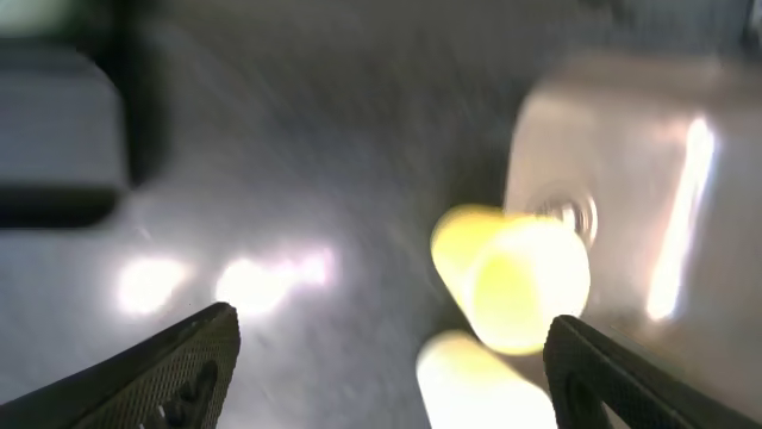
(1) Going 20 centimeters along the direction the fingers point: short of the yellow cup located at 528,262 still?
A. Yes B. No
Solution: B
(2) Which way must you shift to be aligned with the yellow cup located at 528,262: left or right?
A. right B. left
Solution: A
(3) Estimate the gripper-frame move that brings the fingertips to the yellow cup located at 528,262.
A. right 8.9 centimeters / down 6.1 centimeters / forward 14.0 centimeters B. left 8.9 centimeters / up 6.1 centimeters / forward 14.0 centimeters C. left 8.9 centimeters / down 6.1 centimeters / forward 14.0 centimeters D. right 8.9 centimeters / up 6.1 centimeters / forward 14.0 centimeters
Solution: A
